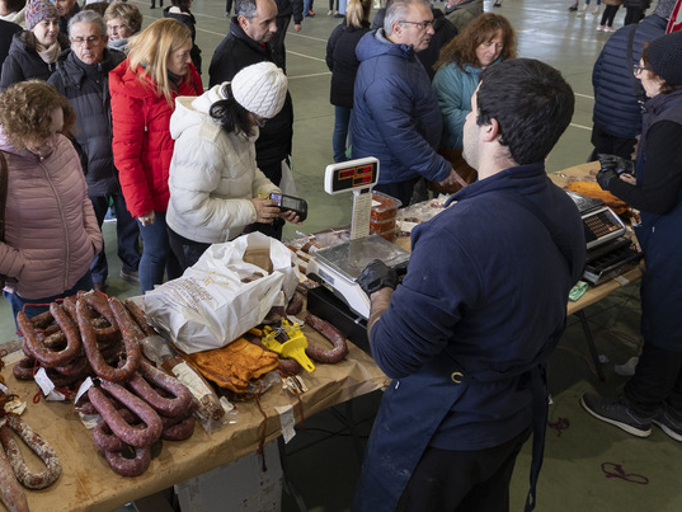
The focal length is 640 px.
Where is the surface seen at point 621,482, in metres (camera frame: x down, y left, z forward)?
(1.05, -1.30, 3.30)

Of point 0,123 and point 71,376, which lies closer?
point 71,376

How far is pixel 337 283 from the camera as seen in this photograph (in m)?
2.57

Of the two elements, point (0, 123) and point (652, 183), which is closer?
point (0, 123)

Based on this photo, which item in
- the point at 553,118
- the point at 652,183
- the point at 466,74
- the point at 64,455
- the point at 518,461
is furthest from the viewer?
the point at 466,74

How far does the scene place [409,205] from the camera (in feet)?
14.0

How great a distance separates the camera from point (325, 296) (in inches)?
105

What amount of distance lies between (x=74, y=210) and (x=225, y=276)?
0.93 metres

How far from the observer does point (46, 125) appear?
247 cm

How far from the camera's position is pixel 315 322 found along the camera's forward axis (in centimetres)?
260

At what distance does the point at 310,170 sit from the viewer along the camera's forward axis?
6550 millimetres

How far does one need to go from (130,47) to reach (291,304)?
1645 millimetres

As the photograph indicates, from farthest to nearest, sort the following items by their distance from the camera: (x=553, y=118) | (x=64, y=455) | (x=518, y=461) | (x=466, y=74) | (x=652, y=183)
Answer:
(x=466, y=74) > (x=518, y=461) > (x=652, y=183) > (x=64, y=455) > (x=553, y=118)

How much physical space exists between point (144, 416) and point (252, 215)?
123 centimetres

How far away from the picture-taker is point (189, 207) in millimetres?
2830

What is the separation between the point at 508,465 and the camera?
2.10 meters

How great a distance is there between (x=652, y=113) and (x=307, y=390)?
2.02m

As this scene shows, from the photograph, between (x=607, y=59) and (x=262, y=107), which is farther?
(x=607, y=59)

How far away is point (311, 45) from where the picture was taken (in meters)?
12.2

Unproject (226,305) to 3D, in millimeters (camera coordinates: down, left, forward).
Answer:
(165, 414, 2234)

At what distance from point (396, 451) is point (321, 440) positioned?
54.8 inches

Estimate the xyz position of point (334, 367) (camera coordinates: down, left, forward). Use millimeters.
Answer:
(400, 40, 2412)

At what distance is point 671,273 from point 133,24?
3578 millimetres
